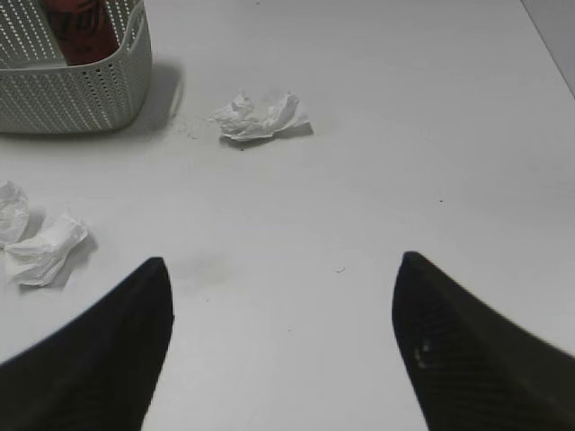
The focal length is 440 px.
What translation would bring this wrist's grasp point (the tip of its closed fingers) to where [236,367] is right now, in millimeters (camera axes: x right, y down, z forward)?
(-36, 94, 193)

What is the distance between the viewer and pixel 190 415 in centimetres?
29.6

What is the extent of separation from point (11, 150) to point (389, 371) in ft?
1.384

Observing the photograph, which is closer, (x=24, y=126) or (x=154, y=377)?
(x=154, y=377)

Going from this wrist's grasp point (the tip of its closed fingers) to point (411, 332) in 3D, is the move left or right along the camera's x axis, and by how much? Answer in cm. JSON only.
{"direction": "right", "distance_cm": 3.1}

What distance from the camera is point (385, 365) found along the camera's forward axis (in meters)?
0.312

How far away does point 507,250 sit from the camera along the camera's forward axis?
364 millimetres

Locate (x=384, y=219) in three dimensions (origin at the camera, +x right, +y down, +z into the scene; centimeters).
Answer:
(8.3, 1.8, 38.8)

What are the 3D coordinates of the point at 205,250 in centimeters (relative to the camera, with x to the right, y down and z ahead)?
(-7.1, 4.4, 37.5)

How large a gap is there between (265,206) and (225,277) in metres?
0.077

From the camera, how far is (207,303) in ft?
1.133

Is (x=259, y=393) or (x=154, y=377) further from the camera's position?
(x=259, y=393)

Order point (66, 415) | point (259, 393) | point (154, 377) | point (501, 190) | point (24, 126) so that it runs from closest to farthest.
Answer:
point (66, 415), point (154, 377), point (259, 393), point (501, 190), point (24, 126)

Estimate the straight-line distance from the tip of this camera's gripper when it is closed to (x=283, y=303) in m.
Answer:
0.228

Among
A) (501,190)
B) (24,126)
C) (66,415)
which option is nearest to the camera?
(66,415)

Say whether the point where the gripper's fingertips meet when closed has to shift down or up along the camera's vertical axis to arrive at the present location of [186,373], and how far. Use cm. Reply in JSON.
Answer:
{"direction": "down", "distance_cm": 9.8}

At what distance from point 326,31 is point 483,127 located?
23.8 cm

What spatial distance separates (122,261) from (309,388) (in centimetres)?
18.5

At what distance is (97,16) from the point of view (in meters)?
0.422

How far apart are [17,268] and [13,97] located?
162 millimetres

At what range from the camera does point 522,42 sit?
1.772ft

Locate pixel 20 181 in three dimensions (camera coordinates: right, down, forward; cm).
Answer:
(-26.0, -1.7, 43.0)

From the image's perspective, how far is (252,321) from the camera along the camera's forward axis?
0.335 m

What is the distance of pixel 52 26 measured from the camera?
0.418 meters

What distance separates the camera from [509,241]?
370mm

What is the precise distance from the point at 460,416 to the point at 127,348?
66 millimetres

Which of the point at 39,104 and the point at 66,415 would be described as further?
the point at 39,104
